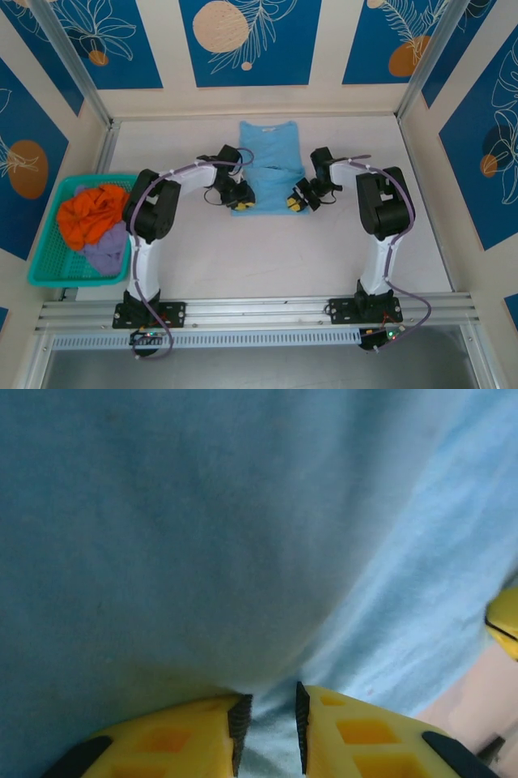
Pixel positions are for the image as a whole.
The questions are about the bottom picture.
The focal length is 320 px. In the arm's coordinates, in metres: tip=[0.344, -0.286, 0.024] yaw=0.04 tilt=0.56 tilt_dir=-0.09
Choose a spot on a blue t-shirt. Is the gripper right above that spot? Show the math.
Blue t-shirt: pixel (202, 535)
Spot straight below the gripper: (263, 700)
Error right in the picture ≈ -0.013 m
Error up in the picture ≈ 0.055 m
Picture right, in the arm's axes = (cos(yaw), sin(yaw)) = (cos(0.04), sin(0.04)) = (0.999, 0.040)
Picture up, in the arm's axes = (-sin(yaw), cos(yaw)) = (-0.040, 0.999)
Move = error right × picture right + error up × picture up = -0.013 × (0.999, 0.040) + 0.055 × (-0.040, 0.999) = (-0.015, 0.054) m
Target = tip + move = (0.344, -0.286) + (-0.015, 0.054) = (0.329, -0.232) m
Length of the move = √((-0.015)² + 0.054²) = 0.056 m
Lined up (within 0.02 m)? 0.056 ≥ 0.02, so no
